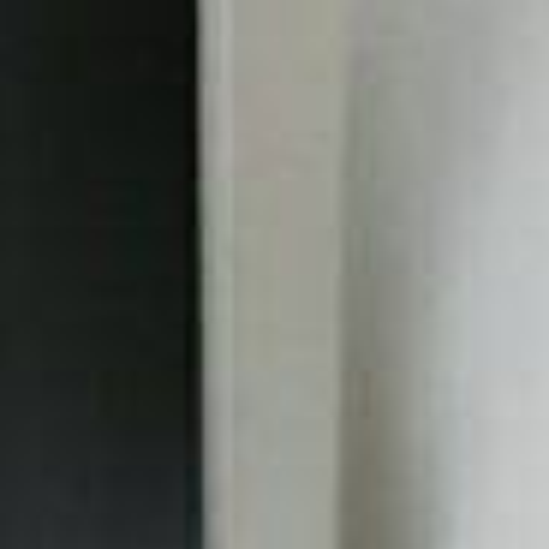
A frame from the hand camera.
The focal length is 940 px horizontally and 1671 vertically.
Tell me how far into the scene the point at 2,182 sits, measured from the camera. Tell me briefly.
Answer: 14.5 cm, roughly.
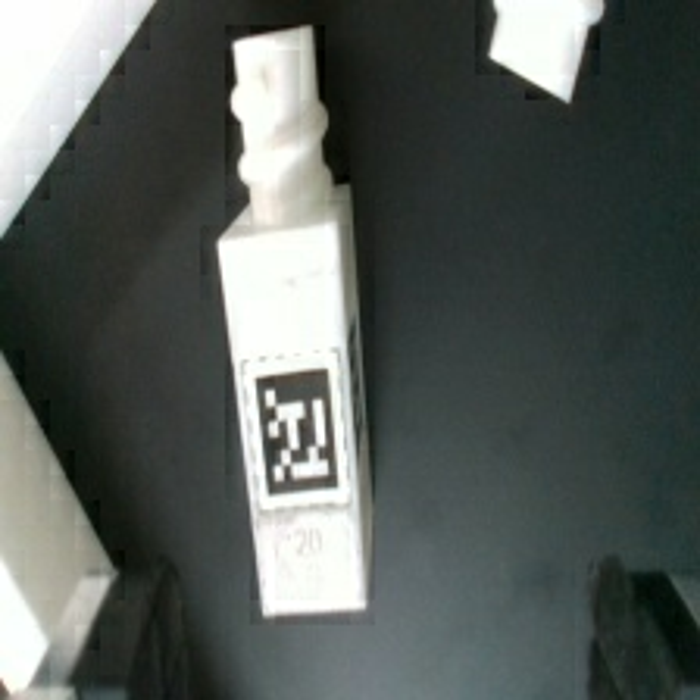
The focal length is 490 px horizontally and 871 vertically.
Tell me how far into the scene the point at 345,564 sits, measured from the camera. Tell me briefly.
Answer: 13.5 cm, roughly.
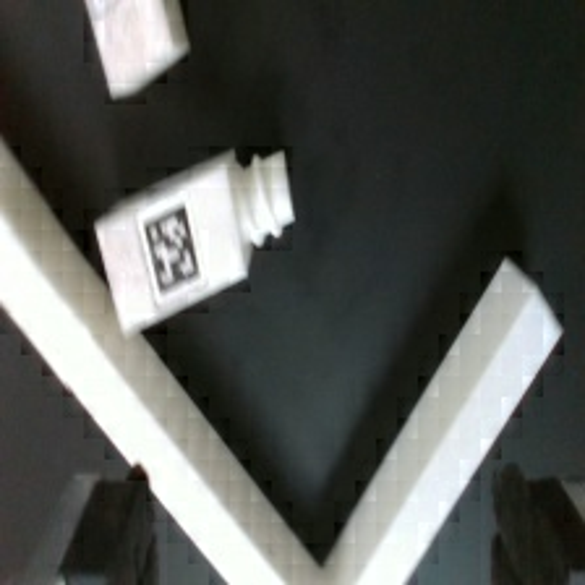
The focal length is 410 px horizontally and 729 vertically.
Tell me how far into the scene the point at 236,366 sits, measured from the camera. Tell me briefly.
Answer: 23.2 cm, roughly.
